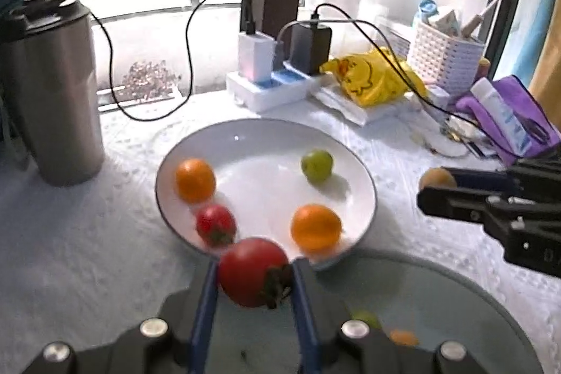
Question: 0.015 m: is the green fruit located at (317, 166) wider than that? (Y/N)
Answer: Y

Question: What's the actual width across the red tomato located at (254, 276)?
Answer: 0.025 m

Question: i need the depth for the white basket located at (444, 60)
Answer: 0.399 m

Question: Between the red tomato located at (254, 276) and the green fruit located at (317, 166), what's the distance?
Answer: 0.186 m

